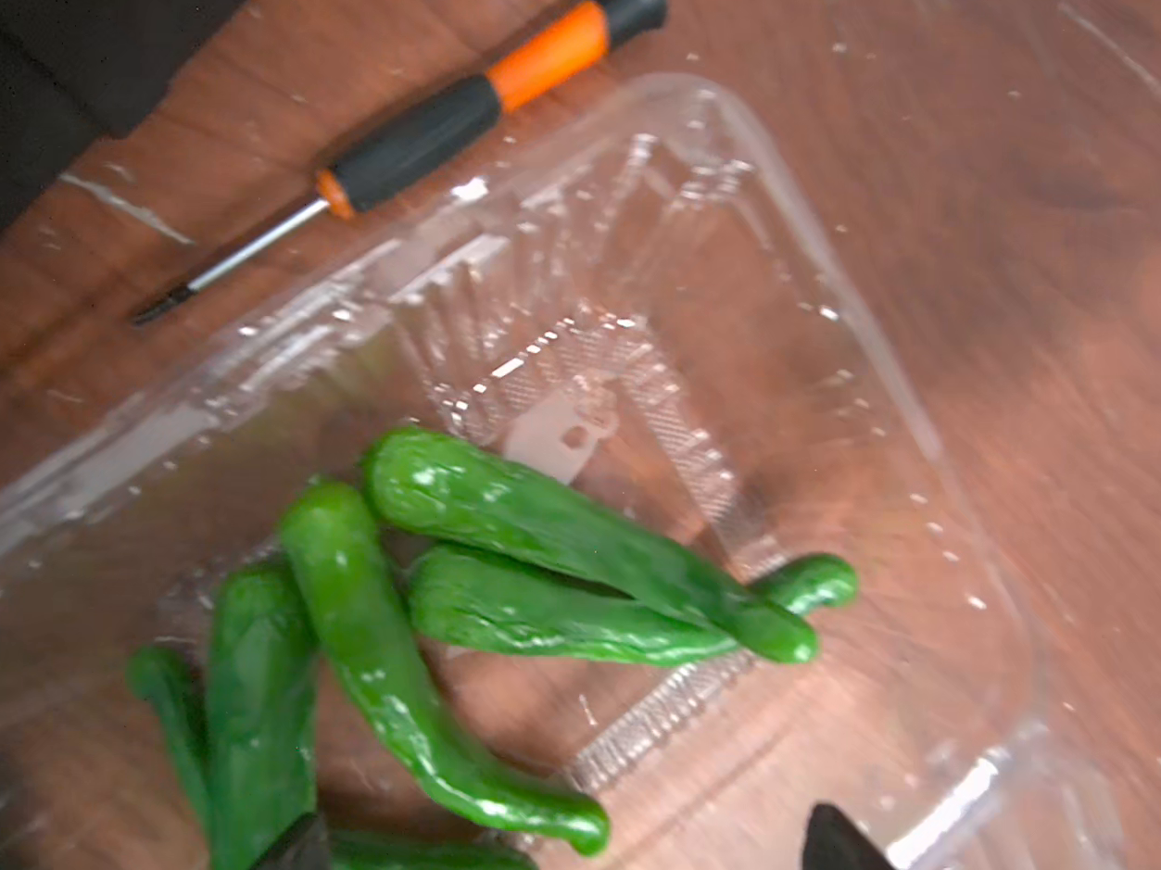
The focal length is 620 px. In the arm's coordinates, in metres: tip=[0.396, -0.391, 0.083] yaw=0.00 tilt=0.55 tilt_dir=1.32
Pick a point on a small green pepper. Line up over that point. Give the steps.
Small green pepper: pixel (466, 778)
Where the gripper would land: (541, 695)
Error right in the picture ≈ -0.018 m
Error up in the picture ≈ -0.011 m
Picture right, in the arm's axes = (cos(yaw), sin(yaw)) = (cos(0.00), sin(0.00)) = (1.000, 0.000)
Picture up, in the arm's axes = (-sin(yaw), cos(yaw)) = (0.000, 1.000)
Move = error right × picture right + error up × picture up = -0.018 × (1.000, 0.000) + (-0.011) × (0.000, 1.000) = (-0.018, -0.011) m
New position = tip + move = (0.396, -0.391) + (-0.018, -0.011) = (0.378, -0.402) m
Distance to move = √((-0.018)² + (-0.011)²) = 0.021 m
Lined up already (within 0.02 m)? 0.021 ≥ 0.02, so no
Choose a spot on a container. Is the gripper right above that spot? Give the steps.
Container: pixel (614, 315)
Where the gripper would land: (541, 695)
Error right in the picture ≈ 0.019 m
Error up in the picture ≈ 0.090 m
Picture right, in the arm's axes = (cos(yaw), sin(yaw)) = (cos(0.00), sin(0.00)) = (1.000, 0.000)
Picture up, in the arm's axes = (-sin(yaw), cos(yaw)) = (0.000, 1.000)
Move = error right × picture right + error up × picture up = 0.019 × (1.000, 0.000) + 0.090 × (0.000, 1.000) = (0.019, 0.090) m
New position = tip + move = (0.396, -0.391) + (0.019, 0.090) = (0.415, -0.301) m
Distance to move = √(0.019² + 0.090²) = 0.092 m
Lined up (within 0.02 m)? 0.092 ≥ 0.02, so no
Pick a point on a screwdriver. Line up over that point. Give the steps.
Screwdriver: pixel (422, 138)
Where the gripper would land: (541, 695)
Error right in the picture ≈ -0.029 m
Error up in the picture ≈ 0.125 m
Picture right, in the arm's axes = (cos(yaw), sin(yaw)) = (cos(0.00), sin(0.00)) = (1.000, 0.000)
Picture up, in the arm's axes = (-sin(yaw), cos(yaw)) = (0.000, 1.000)
Move = error right × picture right + error up × picture up = -0.029 × (1.000, 0.000) + 0.125 × (0.000, 1.000) = (-0.029, 0.125) m
New position = tip + move = (0.396, -0.391) + (-0.029, 0.125) = (0.367, -0.266) m
Distance to move = √((-0.029)² + 0.125²) = 0.128 m
Lined up already (within 0.02 m)? 0.128 ≥ 0.02, so no
